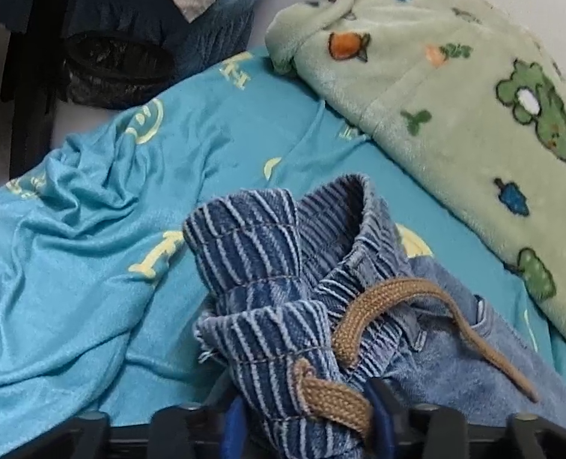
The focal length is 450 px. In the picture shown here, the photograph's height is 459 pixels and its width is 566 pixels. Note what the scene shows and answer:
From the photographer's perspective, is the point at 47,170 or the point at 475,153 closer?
the point at 47,170

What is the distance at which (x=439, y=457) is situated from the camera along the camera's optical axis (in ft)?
0.237

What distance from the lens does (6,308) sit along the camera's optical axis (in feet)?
0.640

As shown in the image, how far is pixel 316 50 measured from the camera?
548mm

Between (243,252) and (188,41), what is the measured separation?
76.6 cm

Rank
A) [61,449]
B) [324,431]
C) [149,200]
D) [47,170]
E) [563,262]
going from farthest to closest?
[563,262], [149,200], [47,170], [324,431], [61,449]

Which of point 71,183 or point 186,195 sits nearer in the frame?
point 71,183

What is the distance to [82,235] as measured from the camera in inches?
10.06

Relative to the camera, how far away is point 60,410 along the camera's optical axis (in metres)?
0.166

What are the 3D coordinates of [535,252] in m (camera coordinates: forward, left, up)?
(0.490, -0.309, -0.022)

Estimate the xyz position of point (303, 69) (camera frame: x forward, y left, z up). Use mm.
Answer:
(567, -25, 212)

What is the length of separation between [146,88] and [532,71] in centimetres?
63.5

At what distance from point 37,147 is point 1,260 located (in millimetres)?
617

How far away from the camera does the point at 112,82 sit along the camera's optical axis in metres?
0.682

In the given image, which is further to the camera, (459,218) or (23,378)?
(459,218)

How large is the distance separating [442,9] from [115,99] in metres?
0.560

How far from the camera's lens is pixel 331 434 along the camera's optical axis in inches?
4.65

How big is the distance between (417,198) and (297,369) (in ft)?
1.394

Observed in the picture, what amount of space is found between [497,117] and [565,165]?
0.131m

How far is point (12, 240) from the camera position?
0.742 ft

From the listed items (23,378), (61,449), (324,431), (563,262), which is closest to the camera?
(61,449)

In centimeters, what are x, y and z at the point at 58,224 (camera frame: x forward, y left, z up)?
(24.4, 13.4, 0.6)

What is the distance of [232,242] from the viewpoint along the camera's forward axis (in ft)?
0.449
